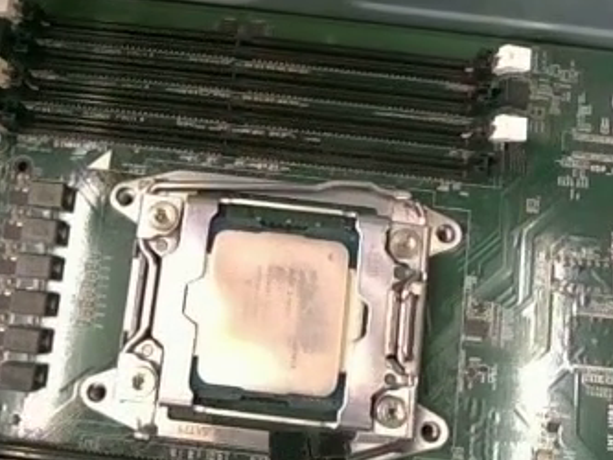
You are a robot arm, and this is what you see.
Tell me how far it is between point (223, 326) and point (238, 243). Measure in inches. about 0.9in
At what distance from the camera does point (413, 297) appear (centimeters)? about 20.7cm
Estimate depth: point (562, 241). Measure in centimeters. about 21.8cm
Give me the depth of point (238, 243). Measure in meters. about 0.204m
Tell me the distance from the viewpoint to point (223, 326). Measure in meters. about 0.202m
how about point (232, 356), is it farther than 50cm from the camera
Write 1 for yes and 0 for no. 0
